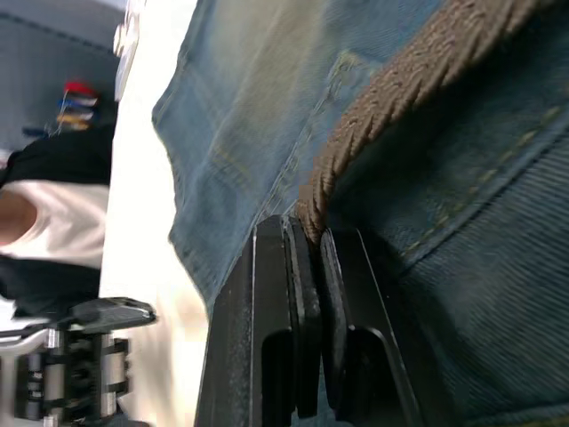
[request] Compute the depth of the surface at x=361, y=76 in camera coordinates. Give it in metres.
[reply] Approximately 0.104 meters.
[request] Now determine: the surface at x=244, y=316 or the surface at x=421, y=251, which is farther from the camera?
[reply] The surface at x=421, y=251.
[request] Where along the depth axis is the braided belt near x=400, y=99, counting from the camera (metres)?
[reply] Approximately 0.069 meters.
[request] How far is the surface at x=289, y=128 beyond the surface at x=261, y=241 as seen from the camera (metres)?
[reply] Approximately 0.063 meters.
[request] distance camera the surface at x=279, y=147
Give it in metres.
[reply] Approximately 0.137 meters.
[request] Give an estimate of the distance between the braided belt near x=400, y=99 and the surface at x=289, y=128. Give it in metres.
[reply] Approximately 0.069 meters.
